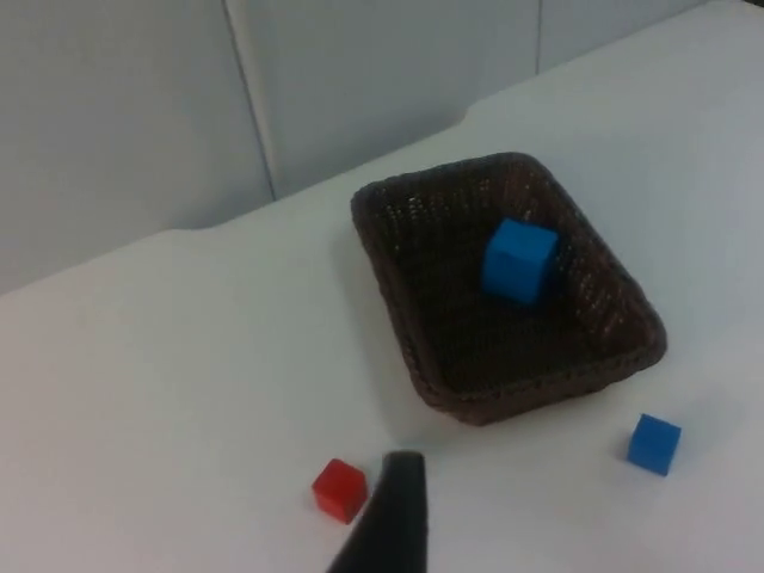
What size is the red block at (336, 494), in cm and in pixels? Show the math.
Physical size: about 3.6 cm
Edges: (326, 511), (355, 468)
Size in the image = sqrt((355 - 326)^2 + (511 - 468)^2) = 52 px
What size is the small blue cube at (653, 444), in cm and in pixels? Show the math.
Physical size: about 3.7 cm
Edges: (644, 469), (662, 421)
Size in the image = sqrt((662 - 644)^2 + (469 - 421)^2) = 51 px
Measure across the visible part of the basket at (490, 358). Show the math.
Physical size: about 19.6 cm
Edges: (391, 321), (603, 243)
Size in the image = sqrt((603 - 391)^2 + (321 - 243)^2) = 226 px
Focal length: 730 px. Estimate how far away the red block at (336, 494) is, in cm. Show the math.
Distance = focal length * physical size / size in the image = 730 * 3.6 / 52 = 50.5 cm
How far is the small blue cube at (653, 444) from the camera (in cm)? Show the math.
Distance = focal length * physical size / size in the image = 730 * 3.7 / 51 = 53.0 cm
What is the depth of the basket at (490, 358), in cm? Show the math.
Distance = focal length * physical size / size in the image = 730 * 19.6 / 226 = 63.3 cm
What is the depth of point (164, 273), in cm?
74.3
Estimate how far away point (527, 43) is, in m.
0.942
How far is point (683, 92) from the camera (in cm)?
92.3
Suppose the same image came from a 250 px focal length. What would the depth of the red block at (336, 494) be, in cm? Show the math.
Distance = focal length * physical size / size in the image = 250 * 3.6 / 52 = 17.3 cm
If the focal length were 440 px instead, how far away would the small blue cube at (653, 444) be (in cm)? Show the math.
Distance = focal length * physical size / size in the image = 440 * 3.7 / 51 = 31.9 cm
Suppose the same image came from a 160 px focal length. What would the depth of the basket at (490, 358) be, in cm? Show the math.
Distance = focal length * physical size / size in the image = 160 * 19.6 / 226 = 13.9 cm
